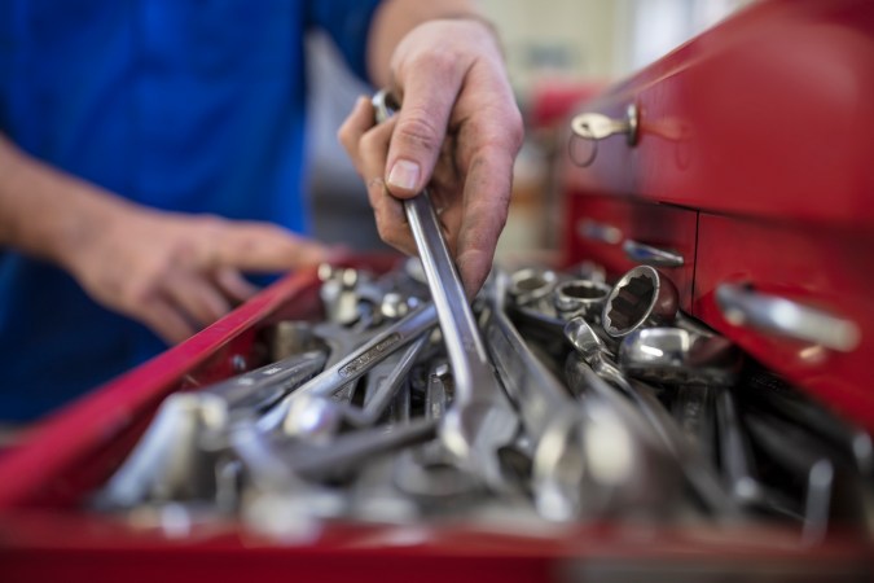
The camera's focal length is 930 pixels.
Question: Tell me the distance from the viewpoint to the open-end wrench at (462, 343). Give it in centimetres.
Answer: About 49.4 centimetres from the camera.

